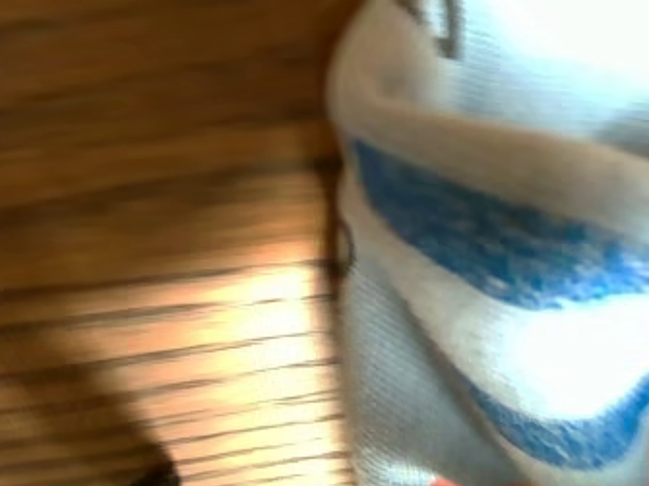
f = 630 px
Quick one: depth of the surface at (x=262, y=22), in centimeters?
The depth is 6.5 centimeters.
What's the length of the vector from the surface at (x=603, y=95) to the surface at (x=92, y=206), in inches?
approx 2.3 inches
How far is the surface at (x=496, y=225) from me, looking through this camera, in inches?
Somewhere near 2.5 inches.
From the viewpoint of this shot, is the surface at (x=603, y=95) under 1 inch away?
Nope
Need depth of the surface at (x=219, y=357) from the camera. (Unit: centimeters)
Somewhere near 8.5 centimeters.
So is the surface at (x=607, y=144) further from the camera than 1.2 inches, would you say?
Yep
